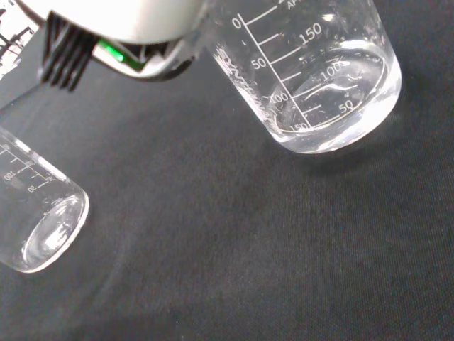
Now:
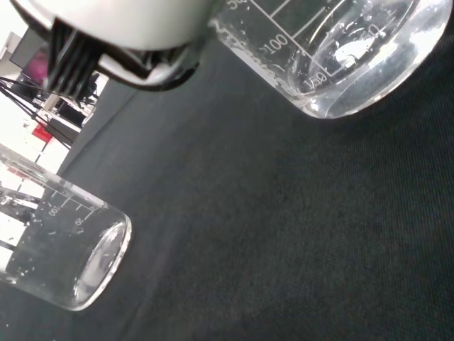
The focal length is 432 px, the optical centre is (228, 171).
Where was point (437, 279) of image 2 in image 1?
[372, 286]
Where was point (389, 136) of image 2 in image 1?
[344, 179]
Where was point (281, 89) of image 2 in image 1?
[267, 124]
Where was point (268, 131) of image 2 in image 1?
[239, 146]
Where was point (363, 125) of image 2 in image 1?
[324, 165]
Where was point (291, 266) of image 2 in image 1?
[262, 263]
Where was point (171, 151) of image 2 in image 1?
[131, 137]
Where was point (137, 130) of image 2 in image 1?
[83, 102]
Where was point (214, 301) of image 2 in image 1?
[190, 281]
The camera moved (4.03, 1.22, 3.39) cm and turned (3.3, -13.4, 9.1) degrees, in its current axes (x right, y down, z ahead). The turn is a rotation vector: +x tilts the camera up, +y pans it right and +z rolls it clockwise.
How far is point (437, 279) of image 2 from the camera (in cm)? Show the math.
Same point in image 1: (372, 286)
Lens distortion: small
With the camera's turn undone = (372, 286) rotated by (-3.3, 13.4, -9.1) degrees = (522, 293)
Disparity in x = 522 - 437 = 85 px
Pixels from centre = 522 - 228 = 294 px
Depth = (focal length * move right - pixels from centre * move ahead) / disparity = (432 * 4.03 - 294 * 3.39) / 85 = (1740.96 - 996.66) / 85 = 744.3 / 85 = 8.8 cm
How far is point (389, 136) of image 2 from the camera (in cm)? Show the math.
Same point in image 1: (344, 179)
Lens distortion: small
With the camera's turn undone = (344, 179) rotated by (-3.3, 13.4, -9.1) degrees = (464, 177)
Disparity in x = 464 - 389 = 75 px
Pixels from centre = 464 - 228 = 236 px
Depth = (focal length * move right - pixels from centre * move ahead) / disparity = (432 * 4.03 - 236 * 3.39) / 75 = (1740.96 - 800.04) / 75 = 940.92 / 75 = 12.5 cm
